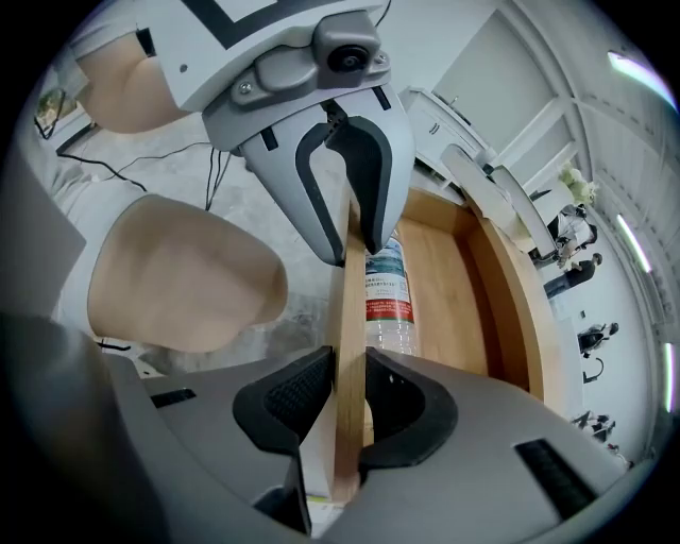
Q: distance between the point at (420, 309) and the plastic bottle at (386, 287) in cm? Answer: 8.8 cm
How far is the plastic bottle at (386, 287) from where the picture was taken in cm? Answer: 13.4 cm
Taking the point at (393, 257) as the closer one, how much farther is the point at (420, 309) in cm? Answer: 3.8 cm
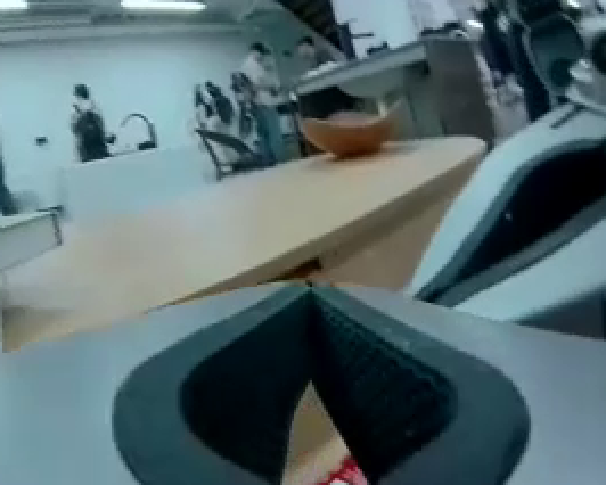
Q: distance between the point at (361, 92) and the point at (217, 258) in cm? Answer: 136.5 cm
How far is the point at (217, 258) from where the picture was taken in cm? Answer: 30.4 cm
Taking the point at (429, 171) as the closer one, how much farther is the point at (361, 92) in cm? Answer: 100.0 cm
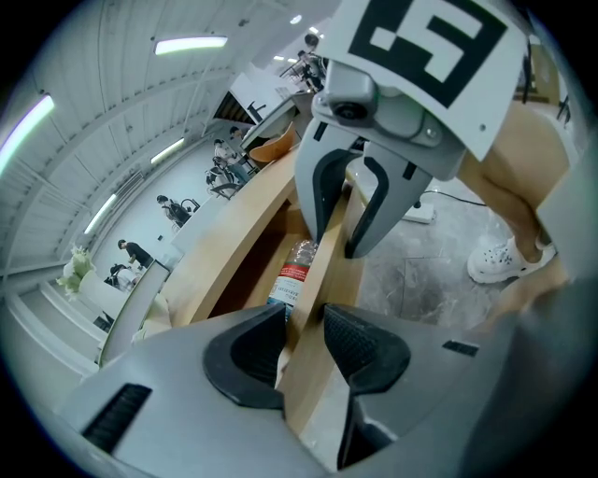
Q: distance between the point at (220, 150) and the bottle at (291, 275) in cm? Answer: 418.5 cm
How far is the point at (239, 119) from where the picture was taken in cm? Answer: 388.4 cm
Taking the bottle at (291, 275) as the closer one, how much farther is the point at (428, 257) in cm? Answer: 26.6 cm
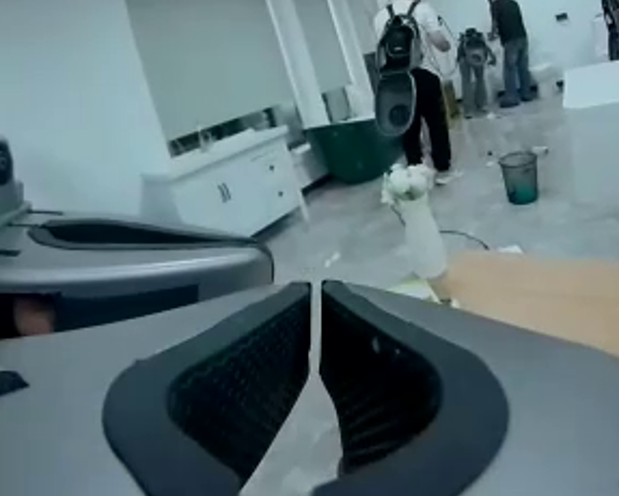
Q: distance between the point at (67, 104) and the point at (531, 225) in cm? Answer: 296.3 cm
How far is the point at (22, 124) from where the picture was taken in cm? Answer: 160.5 cm
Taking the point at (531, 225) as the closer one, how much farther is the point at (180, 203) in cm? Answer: 34.2 cm
